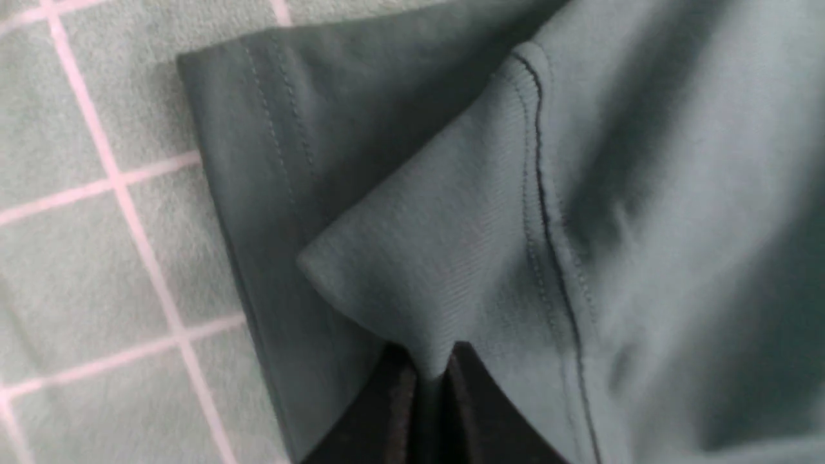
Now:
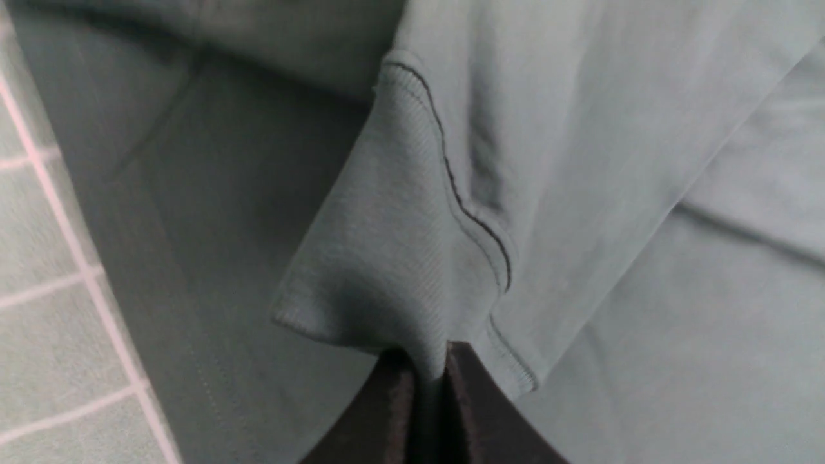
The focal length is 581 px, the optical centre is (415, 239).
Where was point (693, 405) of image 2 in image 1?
out of view
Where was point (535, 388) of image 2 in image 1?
out of view
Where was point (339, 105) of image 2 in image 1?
out of view
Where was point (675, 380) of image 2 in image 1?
out of view
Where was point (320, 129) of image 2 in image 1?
out of view
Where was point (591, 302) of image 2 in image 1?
out of view
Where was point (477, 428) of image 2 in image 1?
on the gripper
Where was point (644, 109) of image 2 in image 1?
out of view
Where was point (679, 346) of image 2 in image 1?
out of view
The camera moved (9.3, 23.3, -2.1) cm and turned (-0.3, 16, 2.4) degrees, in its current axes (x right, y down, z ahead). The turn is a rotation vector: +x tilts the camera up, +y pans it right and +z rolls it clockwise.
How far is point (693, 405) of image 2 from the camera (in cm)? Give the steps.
Match in image 1: out of view, so can't triangulate
Depth by eye ≈ 23.8 cm
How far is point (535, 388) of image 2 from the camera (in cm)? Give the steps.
Match in image 1: out of view, so can't triangulate
Depth by eye ≈ 21.6 cm
